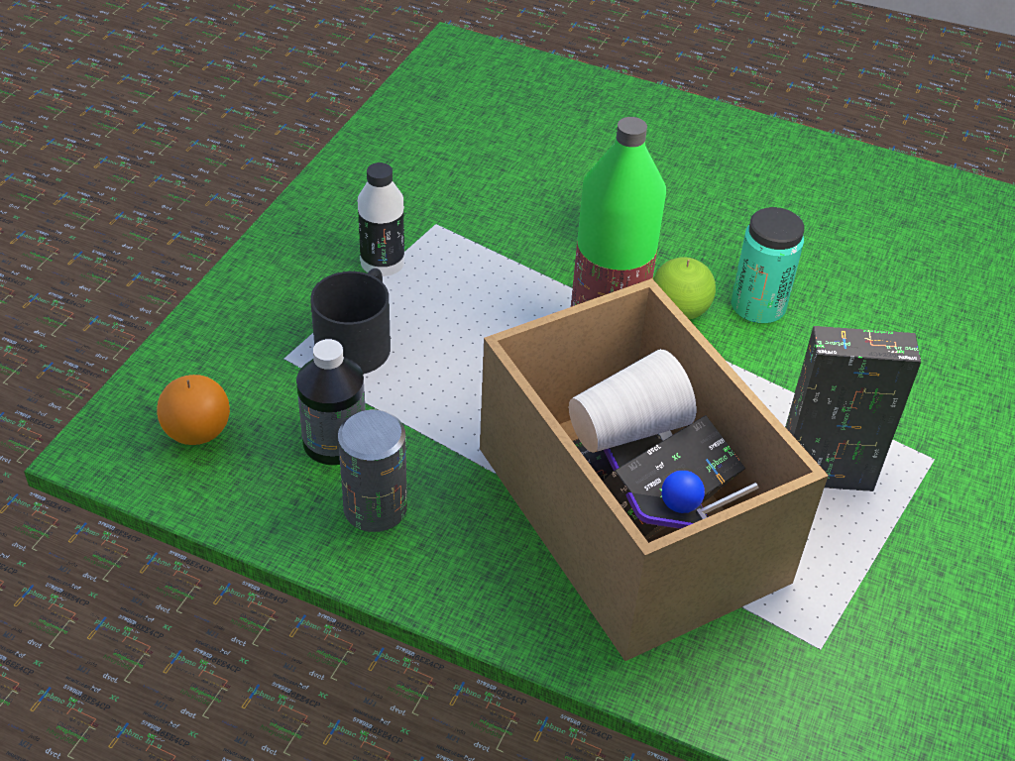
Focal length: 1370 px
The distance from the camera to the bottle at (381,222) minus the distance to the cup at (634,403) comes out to thirty centimetres.
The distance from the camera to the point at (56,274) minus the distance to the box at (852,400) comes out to one hundred sixty-six centimetres.
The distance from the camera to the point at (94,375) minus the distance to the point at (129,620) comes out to forty-one centimetres.
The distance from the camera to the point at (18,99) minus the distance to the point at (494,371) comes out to two hundred eleven centimetres.
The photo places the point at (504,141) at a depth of one hundred eighty-eight centimetres.
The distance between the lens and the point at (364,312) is one hundred sixty centimetres.
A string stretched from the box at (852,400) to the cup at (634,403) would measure twenty-three centimetres.
